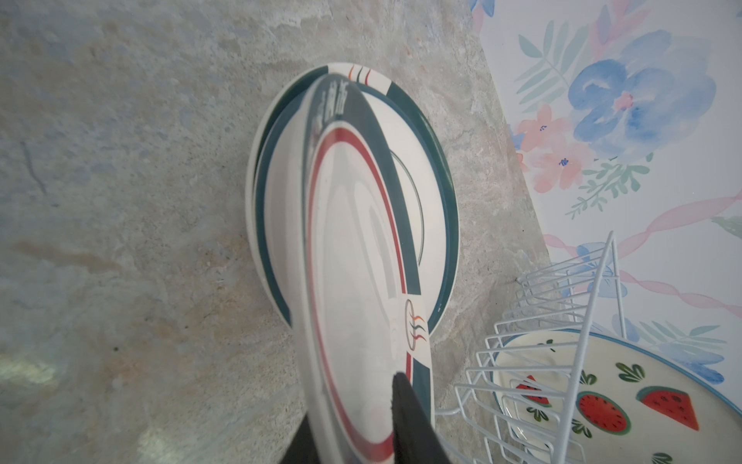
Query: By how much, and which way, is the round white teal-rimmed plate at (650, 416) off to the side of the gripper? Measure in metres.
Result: Right 0.251m.
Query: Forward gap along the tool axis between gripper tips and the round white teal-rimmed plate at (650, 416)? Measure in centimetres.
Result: ~7.3cm.
